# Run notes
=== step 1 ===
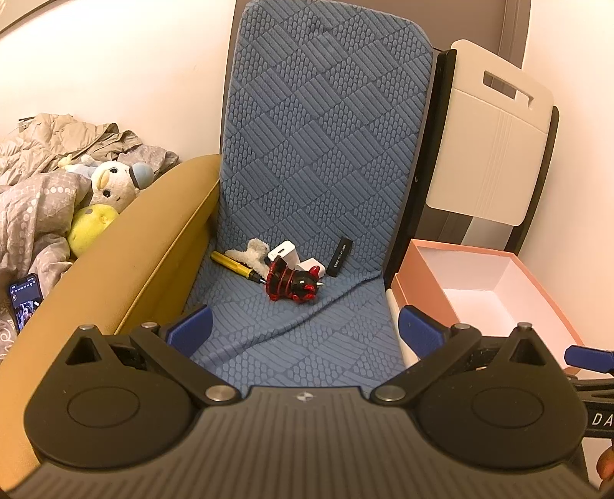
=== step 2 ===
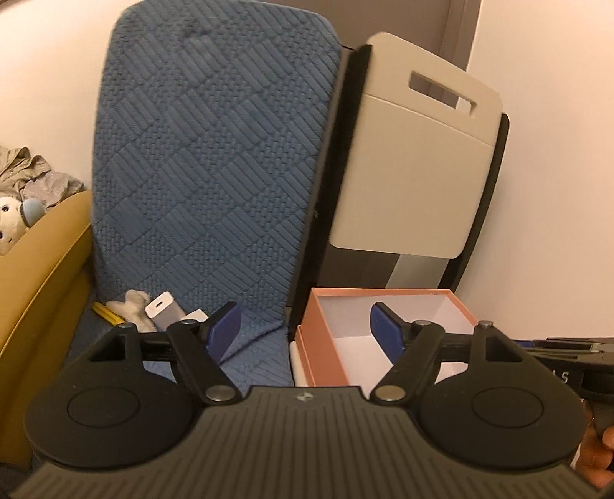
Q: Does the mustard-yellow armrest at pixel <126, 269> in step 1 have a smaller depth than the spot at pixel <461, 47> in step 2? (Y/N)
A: Y
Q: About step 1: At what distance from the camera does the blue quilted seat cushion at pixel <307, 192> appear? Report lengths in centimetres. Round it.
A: Approx. 58 cm
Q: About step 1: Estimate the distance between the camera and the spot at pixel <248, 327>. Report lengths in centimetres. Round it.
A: Approx. 47 cm
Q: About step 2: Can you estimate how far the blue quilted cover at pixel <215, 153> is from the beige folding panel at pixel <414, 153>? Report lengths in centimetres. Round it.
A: Approx. 32 cm
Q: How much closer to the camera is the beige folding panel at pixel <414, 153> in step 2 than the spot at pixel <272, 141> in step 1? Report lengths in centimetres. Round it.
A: 8 cm
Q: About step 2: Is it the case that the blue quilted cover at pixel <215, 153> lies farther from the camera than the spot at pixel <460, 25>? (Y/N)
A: N
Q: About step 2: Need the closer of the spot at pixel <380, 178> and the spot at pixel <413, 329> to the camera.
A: The spot at pixel <413, 329>
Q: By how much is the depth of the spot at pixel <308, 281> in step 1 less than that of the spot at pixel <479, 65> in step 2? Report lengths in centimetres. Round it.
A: 10 cm
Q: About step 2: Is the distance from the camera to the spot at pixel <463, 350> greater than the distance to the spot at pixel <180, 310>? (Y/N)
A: N
